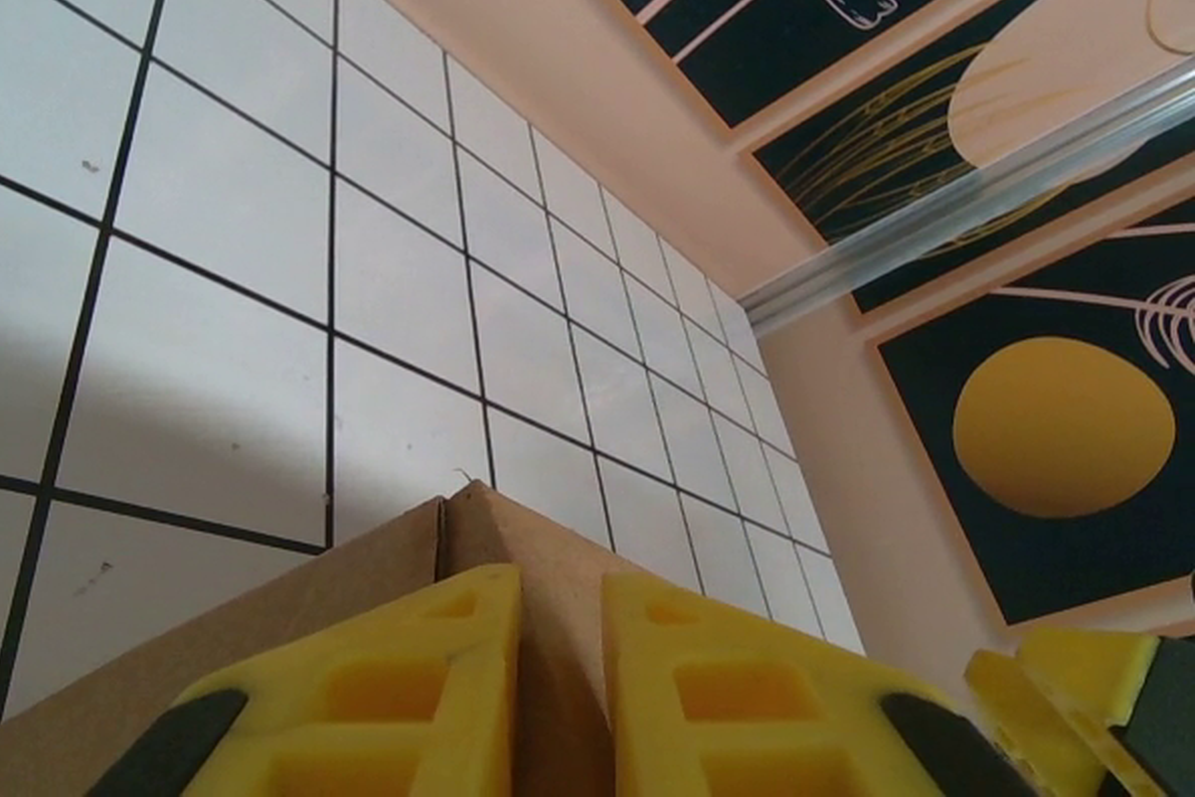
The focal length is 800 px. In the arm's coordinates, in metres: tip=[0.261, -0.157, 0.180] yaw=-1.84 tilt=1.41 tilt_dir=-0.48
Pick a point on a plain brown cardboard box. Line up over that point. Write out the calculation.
Plain brown cardboard box: at (53, 751)
Spot straight below the gripper: (559, 608)
Offset right in the image ≈ -0.005 m
Offset up in the image ≈ 0.008 m (measured in the arm's xy plane; from this camera angle, the point appears below the landing spot)
Image right, in the arm's axes = (cos(yaw), sin(yaw)) = (cos(-1.84), sin(-1.84)) = (-0.266, -0.964)
Image up, in the arm's axes = (-sin(yaw), cos(yaw)) = (0.964, -0.266)
Move = offset right × image right + offset up × image up = -0.005 × (-0.266, -0.964) + 0.008 × (0.964, -0.266) = (0.009, 0.003) m
New position = tip + move = (0.261, -0.157) + (0.009, 0.003) = (0.270, -0.154) m
Length of the move = √(0.009² + 0.003²) = 0.009 m
Lined up before moving (within 0.02 m)? 0.009 < 0.02, so yes
